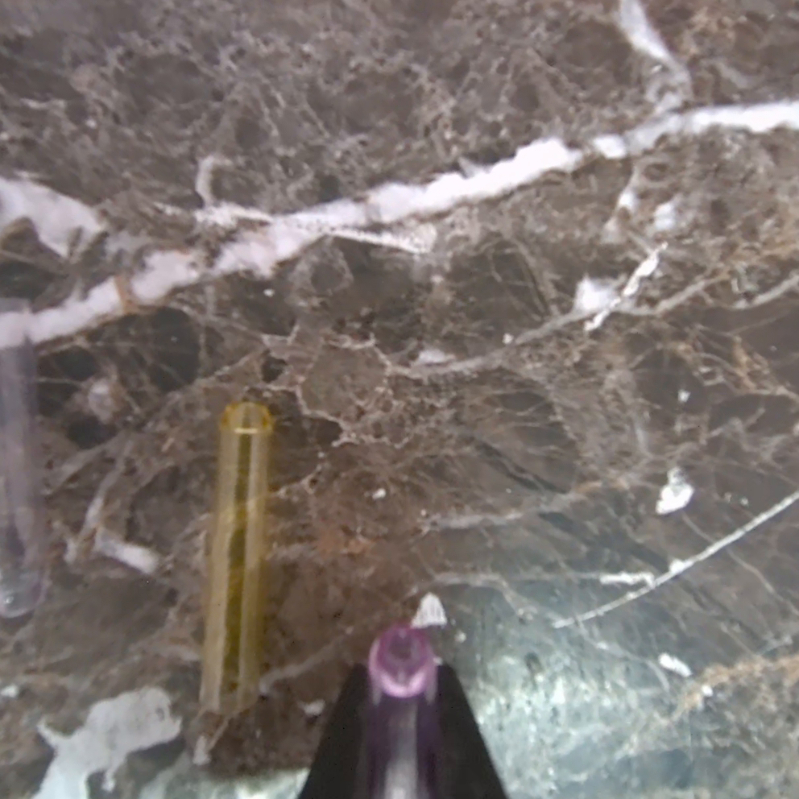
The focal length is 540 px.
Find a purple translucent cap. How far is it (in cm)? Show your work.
Location: (400, 655)
Edges: (369, 655), (438, 668)
Size in the image = √((438 − 369)² + (668 − 655)²) = 70 px
True size ≈ 1.2 cm
Distance = focal length × true size / size in the image = 540 × 1.2 / 70 = 9.3 cm
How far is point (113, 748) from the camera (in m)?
0.097
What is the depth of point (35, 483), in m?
0.090
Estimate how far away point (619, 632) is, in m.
0.106
